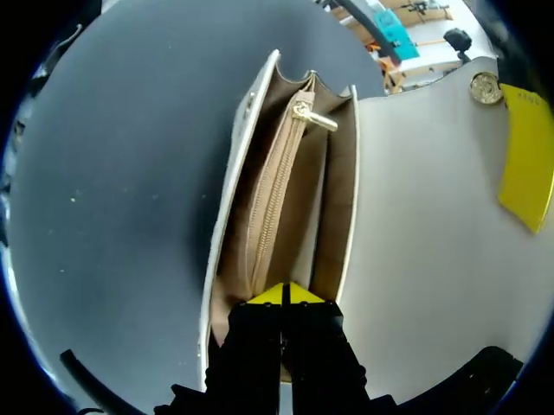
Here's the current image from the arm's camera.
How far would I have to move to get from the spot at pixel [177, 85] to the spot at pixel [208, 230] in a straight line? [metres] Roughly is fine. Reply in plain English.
The real-world distance between the spot at pixel [177, 85] and the spot at pixel [208, 230] is approximately 0.16 m.

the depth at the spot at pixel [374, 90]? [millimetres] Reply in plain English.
In this image, the depth of the spot at pixel [374, 90] is roughly 380 mm.

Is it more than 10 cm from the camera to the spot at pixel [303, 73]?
Yes

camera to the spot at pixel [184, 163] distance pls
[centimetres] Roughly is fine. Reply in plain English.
Relative to the camera, the spot at pixel [184, 163] sits at a depth of 15 cm.

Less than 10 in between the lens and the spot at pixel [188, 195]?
Yes

